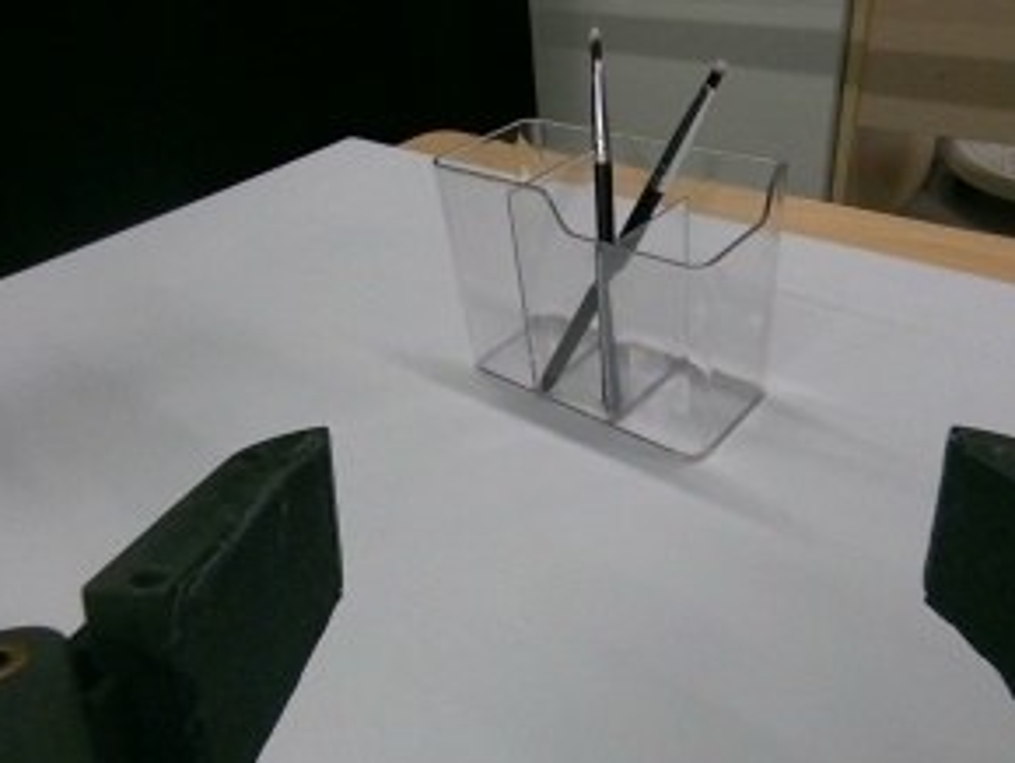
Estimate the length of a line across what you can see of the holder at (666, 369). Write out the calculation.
Physical span: about 13.2 cm
Edge pixels: (457, 260), (771, 314)
Apparent span = sqrt((771 - 457)^2 + (314 - 260)^2) = 319 px
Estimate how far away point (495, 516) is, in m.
0.287
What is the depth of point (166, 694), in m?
0.063
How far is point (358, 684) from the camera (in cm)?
23.5
